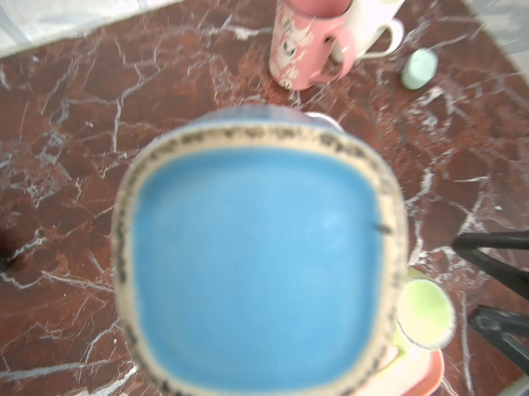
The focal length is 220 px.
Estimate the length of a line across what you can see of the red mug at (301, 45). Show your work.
True size ~ 11.2 cm
Endpoints: (271, 45), (354, 45)
Size in pixels = 354 - 271 = 83 px
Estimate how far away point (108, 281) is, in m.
0.28
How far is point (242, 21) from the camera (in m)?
0.39
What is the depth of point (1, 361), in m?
0.26
